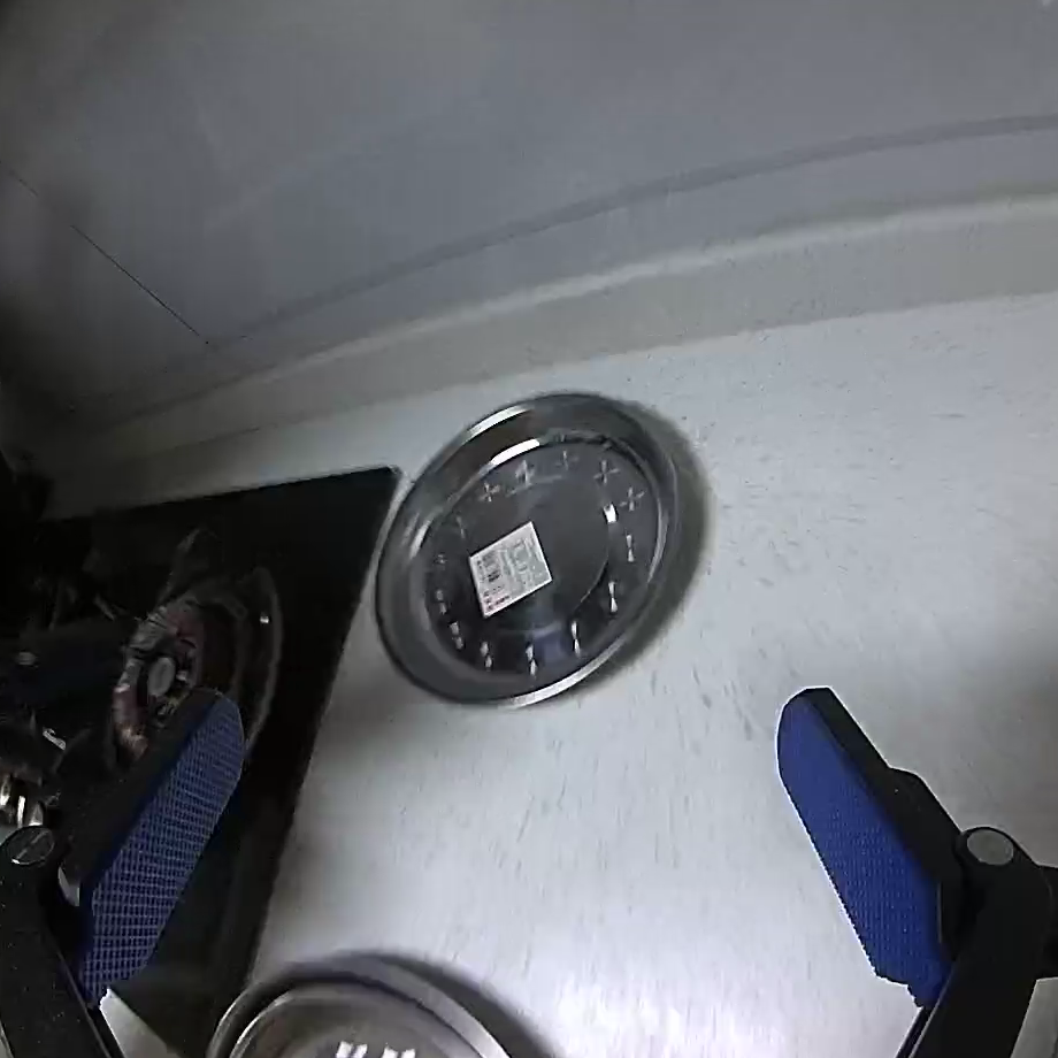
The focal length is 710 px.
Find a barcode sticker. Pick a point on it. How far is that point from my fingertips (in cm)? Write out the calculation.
Where the fingertips would meet: at (506, 693), depth ≈ 12.9 cm
Barcode sticker: at (507, 572), depth ≈ 33.3 cm
Forward = object depth - fingertip depth = 33.3 - 12.9 = 20.4 cm
Right of the fingertips ≈ 0.2 cm
Down from the fingertips ≈ -0.2 cm
Distance = sqrt(forward^2 + right^2 + down^2) = sqrt(20.4^2 + 0.2^2 + (-0.2)^2) = 20.4 cm
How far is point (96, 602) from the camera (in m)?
0.570
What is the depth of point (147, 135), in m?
0.328
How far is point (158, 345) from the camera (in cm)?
53.2
